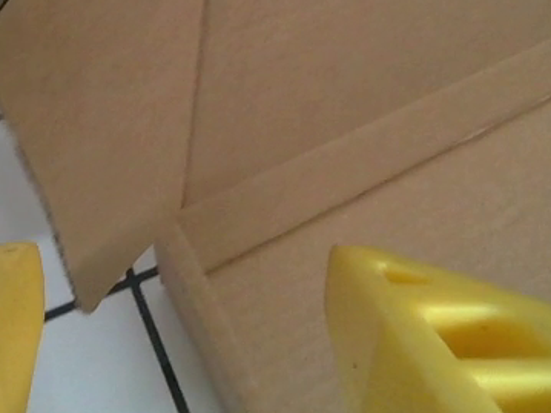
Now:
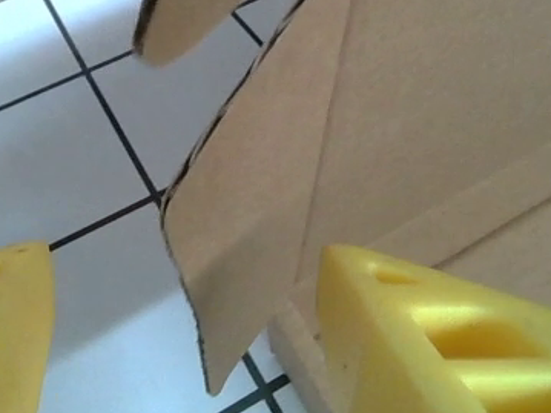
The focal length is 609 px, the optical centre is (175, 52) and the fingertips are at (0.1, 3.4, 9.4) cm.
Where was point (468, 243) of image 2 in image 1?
[371, 184]
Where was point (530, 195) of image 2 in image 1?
[433, 141]
